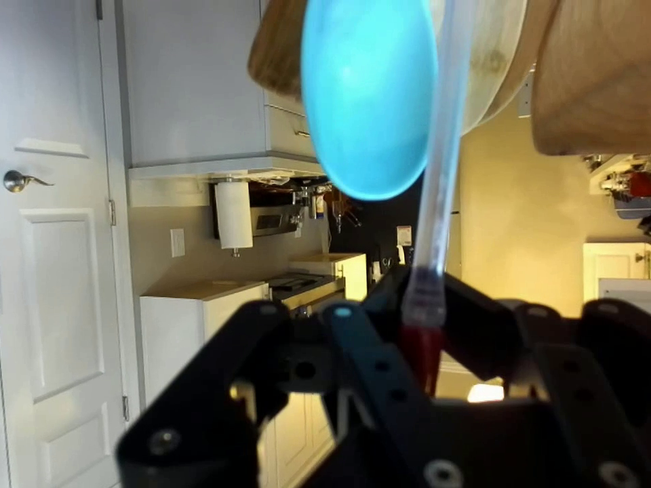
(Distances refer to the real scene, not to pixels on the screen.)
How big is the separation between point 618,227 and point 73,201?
358.4 cm

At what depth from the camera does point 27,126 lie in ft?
5.412

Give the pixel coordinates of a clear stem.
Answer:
[447, 142]

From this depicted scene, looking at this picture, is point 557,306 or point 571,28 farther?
point 557,306

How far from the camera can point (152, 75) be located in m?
1.973

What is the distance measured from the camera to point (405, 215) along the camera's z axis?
3.567 metres

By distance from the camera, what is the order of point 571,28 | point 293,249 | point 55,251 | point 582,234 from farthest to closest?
point 582,234, point 293,249, point 55,251, point 571,28

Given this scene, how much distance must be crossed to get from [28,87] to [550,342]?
1.933 metres

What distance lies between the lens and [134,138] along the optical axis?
6.687ft

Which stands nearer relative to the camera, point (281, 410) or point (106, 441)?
point (281, 410)

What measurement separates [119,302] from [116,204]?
0.396 metres

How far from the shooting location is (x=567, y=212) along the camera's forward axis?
3800 mm

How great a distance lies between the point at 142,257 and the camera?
6.909 feet

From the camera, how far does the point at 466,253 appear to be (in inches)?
163.09

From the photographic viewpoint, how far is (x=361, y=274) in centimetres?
359.6

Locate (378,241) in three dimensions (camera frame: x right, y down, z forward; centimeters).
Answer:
(39.4, -1.8, 367.8)

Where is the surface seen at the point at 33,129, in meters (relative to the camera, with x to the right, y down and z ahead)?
(-0.979, -0.386, 1.669)

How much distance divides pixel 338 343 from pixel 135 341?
2.162 metres
